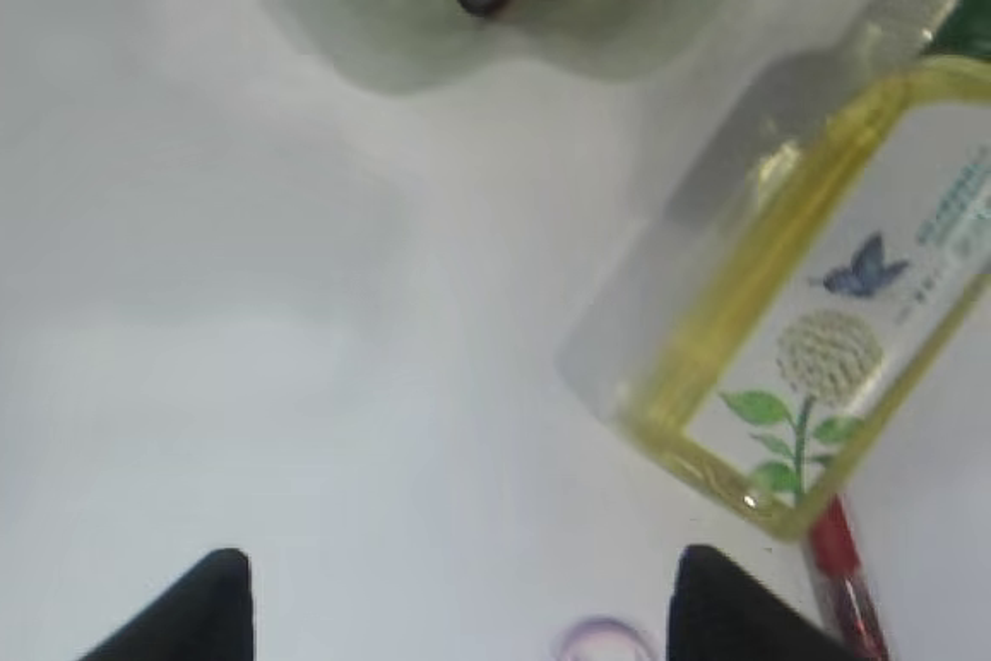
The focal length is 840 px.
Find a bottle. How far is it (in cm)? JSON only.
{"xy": [841, 291], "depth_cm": 22.7}
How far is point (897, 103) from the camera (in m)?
0.23
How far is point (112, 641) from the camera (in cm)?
9.2
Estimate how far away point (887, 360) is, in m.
0.23
